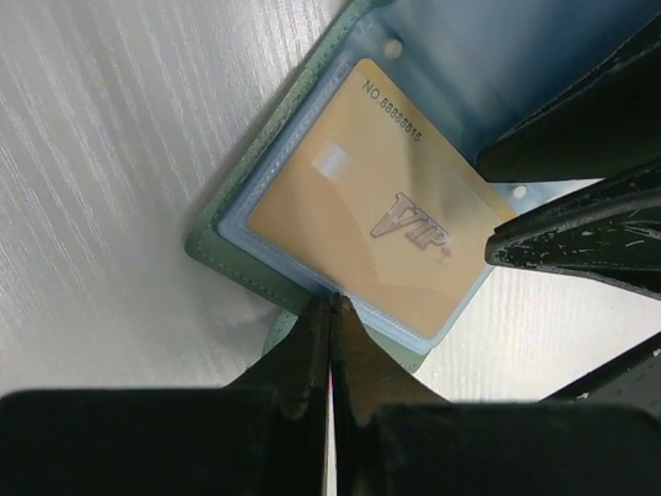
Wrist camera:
pixel 596,319 rearward offset from pixel 254,340 = 78 mm
pixel 587,436 vs pixel 274,41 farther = pixel 274,41
closer to viewer pixel 208,49 vs pixel 397,200 = pixel 208,49
pixel 397,200 ↔ pixel 251,357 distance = 67 mm
depth at pixel 251,357 = 151 mm
